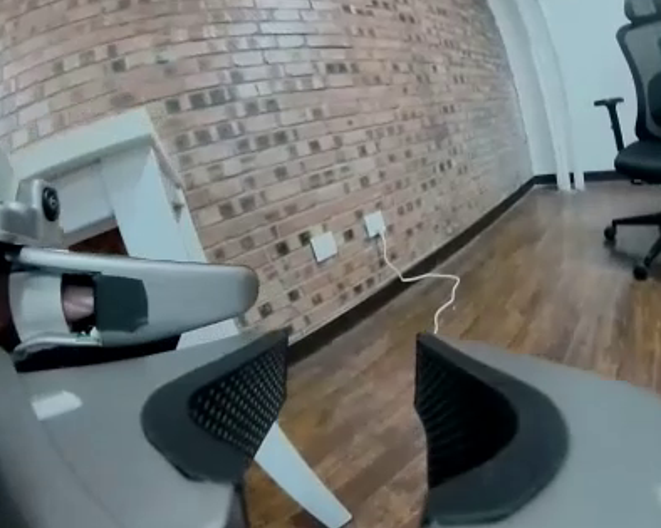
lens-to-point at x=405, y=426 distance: 58.1 cm
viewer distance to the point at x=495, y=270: 100.4 cm
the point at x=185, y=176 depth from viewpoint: 66.1 cm
